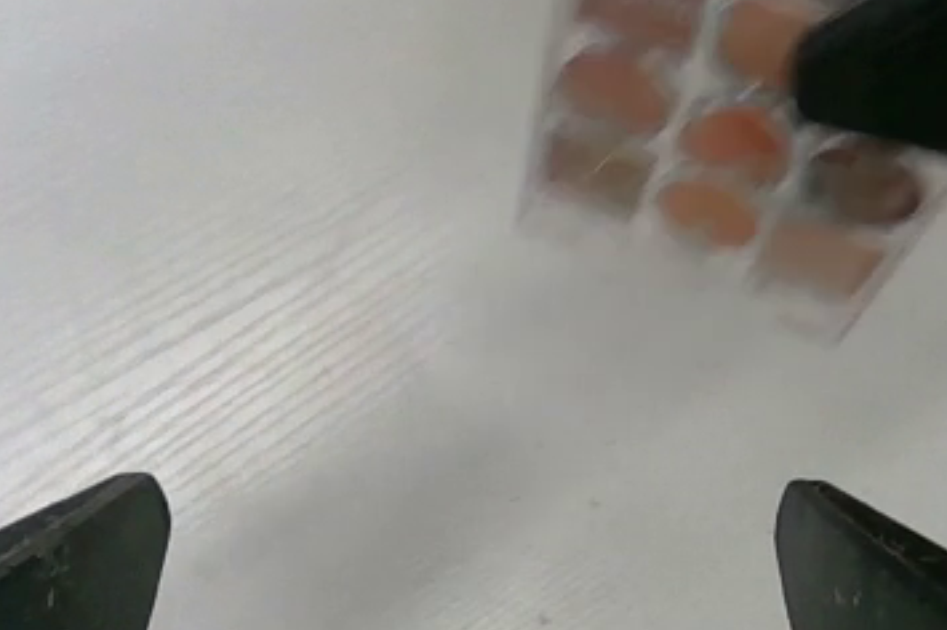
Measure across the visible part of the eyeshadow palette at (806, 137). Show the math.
Physical size: about 6.5 cm
Edge pixels: (553, 40), (946, 191)
Apparent size = sqrt((946 - 553)^2 + (191 - 40)^2) = 421 px
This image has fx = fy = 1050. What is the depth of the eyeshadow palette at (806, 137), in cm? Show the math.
Distance from the camera = focal length * physical size / apparent size = 1050 * 6.5 / 421 = 16.2 cm
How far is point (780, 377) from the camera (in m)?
0.339
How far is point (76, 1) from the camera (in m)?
0.311
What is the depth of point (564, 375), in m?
0.329
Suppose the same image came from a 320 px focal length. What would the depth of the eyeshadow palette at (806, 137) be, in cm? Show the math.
Distance from the camera = focal length * physical size / apparent size = 320 * 6.5 / 421 = 4.9 cm
